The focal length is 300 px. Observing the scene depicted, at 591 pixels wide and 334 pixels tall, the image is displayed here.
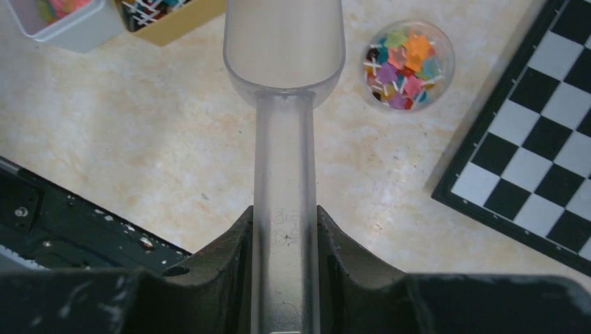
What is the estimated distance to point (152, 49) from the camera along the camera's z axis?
0.365 meters

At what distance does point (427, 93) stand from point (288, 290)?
27.2 centimetres

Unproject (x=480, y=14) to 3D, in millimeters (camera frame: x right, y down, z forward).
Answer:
(194, -163, 312)

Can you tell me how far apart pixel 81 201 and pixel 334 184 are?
340 millimetres

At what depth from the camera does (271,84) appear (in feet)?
0.422

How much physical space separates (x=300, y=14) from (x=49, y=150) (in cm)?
43.1

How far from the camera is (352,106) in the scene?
13.47 inches

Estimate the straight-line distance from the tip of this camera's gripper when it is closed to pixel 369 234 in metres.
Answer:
0.236

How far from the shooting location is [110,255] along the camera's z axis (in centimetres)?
40.6

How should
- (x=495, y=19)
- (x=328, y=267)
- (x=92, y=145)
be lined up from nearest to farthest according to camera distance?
(x=328, y=267) → (x=495, y=19) → (x=92, y=145)

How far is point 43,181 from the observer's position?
0.408 meters

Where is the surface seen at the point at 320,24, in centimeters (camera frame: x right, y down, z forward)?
(1.1, -6.7, 13.9)

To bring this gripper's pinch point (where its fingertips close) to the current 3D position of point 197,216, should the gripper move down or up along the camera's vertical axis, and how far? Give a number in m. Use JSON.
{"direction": "down", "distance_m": 0.040}

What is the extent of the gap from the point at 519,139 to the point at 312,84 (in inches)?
11.03

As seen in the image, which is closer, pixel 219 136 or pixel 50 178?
pixel 219 136

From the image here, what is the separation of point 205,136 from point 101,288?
1.159 feet

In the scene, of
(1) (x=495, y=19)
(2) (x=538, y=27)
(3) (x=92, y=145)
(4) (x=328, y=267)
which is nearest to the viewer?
(4) (x=328, y=267)

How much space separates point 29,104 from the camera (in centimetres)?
39.7

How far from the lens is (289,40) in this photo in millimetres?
132

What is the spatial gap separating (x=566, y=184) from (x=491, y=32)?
17.5cm

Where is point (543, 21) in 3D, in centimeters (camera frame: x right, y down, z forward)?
(24.0, -14.4, 28.9)

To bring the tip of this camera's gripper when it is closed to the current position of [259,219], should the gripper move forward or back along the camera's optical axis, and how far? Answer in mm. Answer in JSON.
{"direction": "back", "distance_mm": 35}

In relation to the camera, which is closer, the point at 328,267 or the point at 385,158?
the point at 328,267

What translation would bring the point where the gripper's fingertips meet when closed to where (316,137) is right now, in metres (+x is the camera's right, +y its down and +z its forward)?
(0.028, -0.057, 0.203)

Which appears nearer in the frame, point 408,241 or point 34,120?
point 408,241

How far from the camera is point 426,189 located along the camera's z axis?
343mm

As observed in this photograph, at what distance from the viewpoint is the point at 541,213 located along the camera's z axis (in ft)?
1.017
